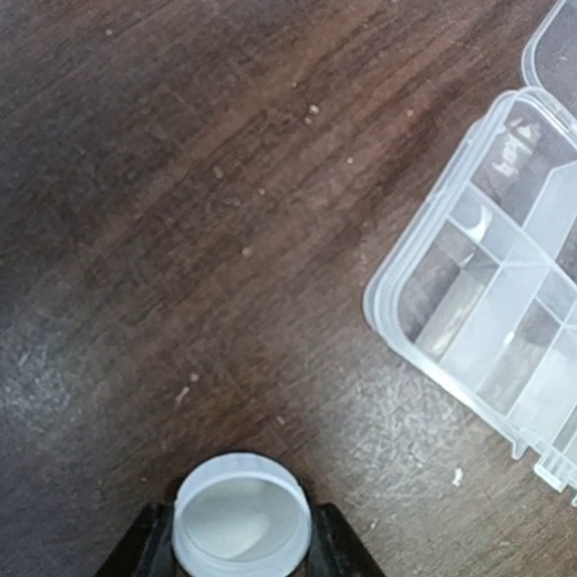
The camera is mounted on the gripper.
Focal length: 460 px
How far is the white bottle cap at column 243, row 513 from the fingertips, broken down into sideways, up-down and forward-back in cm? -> Right: 0.0 cm, up: 0.5 cm, back: 0.1 cm
